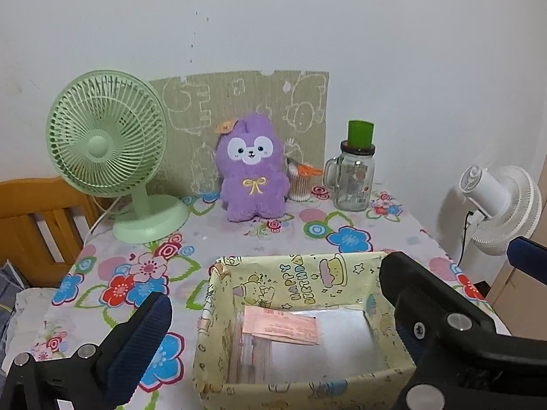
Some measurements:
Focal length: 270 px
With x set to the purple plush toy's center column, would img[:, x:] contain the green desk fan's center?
no
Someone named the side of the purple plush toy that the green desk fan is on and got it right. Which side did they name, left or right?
left
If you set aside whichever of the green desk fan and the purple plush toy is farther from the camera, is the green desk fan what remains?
yes
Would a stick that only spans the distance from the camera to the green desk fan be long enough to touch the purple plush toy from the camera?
no
